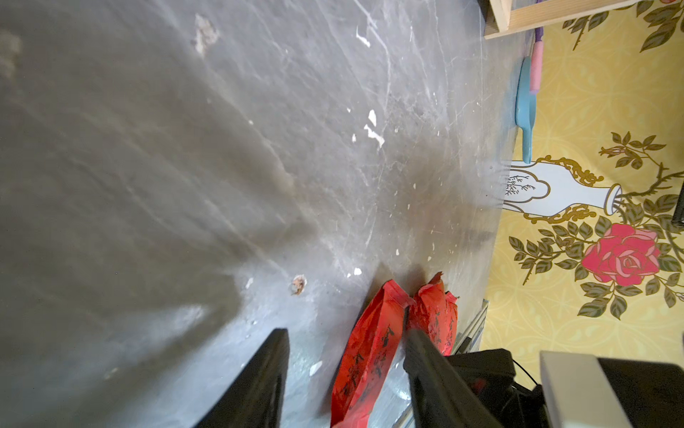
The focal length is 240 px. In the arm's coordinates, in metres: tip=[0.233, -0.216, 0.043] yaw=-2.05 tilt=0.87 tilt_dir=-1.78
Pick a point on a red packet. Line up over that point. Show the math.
Red packet: at (376, 333)
Spot straight below the gripper: (283, 300)
Error right in the picture ~ 0.059 m
Error up in the picture ~ -0.049 m
Picture right, in the arm's axes = (cos(yaw), sin(yaw)) = (cos(-2.05), sin(-2.05)) = (-0.461, -0.887)
Picture up, in the arm's axes = (-sin(yaw), cos(yaw)) = (0.887, -0.461)
Move = error right * picture right + error up * picture up = 0.059 * (-0.461, -0.887) + (-0.049) * (0.887, -0.461) = (-0.071, -0.030) m
Target = tip + move = (0.233, -0.216) + (-0.071, -0.030) = (0.162, -0.246) m
Distance to move = sqrt((-0.071)**2 + (-0.030)**2) = 0.077 m
Already lined up (within 0.02 m)? 0.077 >= 0.02, so no
